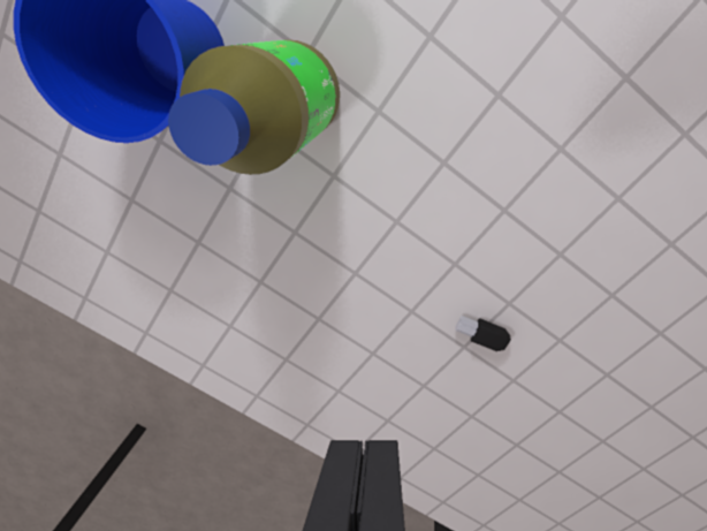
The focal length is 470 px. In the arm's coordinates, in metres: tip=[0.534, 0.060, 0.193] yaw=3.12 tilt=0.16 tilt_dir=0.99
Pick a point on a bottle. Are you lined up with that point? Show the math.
Bottle: at (253, 105)
Spot straight below the gripper: (418, 193)
Error right in the image ≈ -0.070 m
Error up in the image ≈ 0.076 m
Image right, in the arm's axes = (cos(yaw), sin(yaw)) = (cos(3.12), sin(3.12)) = (-1.000, 0.022)
Image up, in the arm's axes = (-sin(yaw), cos(yaw)) = (-0.022, -1.000)
Move = error right × image right + error up × image up = -0.070 × (-1.000, 0.022) + 0.076 × (-0.022, -1.000) = (0.068, -0.078) m
Goal = tip + move = (0.534, 0.060) + (0.068, -0.078) = (0.602, -0.018) m
Length of the move = √(0.068² + (-0.078)²) = 0.103 m
Lined up (within 0.02 m)? 0.103 ≥ 0.02, so no
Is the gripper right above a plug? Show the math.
Plug: at (484, 333)
Spot straight below the gripper: (418, 193)
Error right in the image ≈ 0.056 m
Error up in the image ≈ -0.111 m
Image right, in the arm's axes = (cos(yaw), sin(yaw)) = (cos(3.12), sin(3.12)) = (-1.000, 0.022)
Image up, in the arm's axes = (-sin(yaw), cos(yaw)) = (-0.022, -1.000)
Move = error right × image right + error up × image up = 0.056 × (-1.000, 0.022) + (-0.111) × (-0.022, -1.000) = (-0.054, 0.112) m
Goal = tip + move = (0.534, 0.060) + (-0.054, 0.112) = (0.480, 0.172) m
Length of the move = √((-0.054)² + 0.112²) = 0.124 m
Lined up (within 0.02 m)? 0.124 ≥ 0.02, so no
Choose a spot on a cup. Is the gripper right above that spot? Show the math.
Cup: at (112, 60)
Spot straight below the gripper: (418, 193)
Error right in the image ≈ -0.188 m
Error up in the image ≈ 0.086 m
Image right, in the arm's axes = (cos(yaw), sin(yaw)) = (cos(3.12), sin(3.12)) = (-1.000, 0.022)
Image up, in the arm's axes = (-sin(yaw), cos(yaw)) = (-0.022, -1.000)
Move = error right × image right + error up × image up = -0.188 × (-1.000, 0.022) + 0.086 × (-0.022, -1.000) = (0.186, -0.090) m
Goal = tip + move = (0.534, 0.060) + (0.186, -0.090) = (0.720, -0.030) m
Length of the move = √(0.186² + (-0.090)²) = 0.207 m
Lined up (within 0.02 m)? 0.207 ≥ 0.02, so no
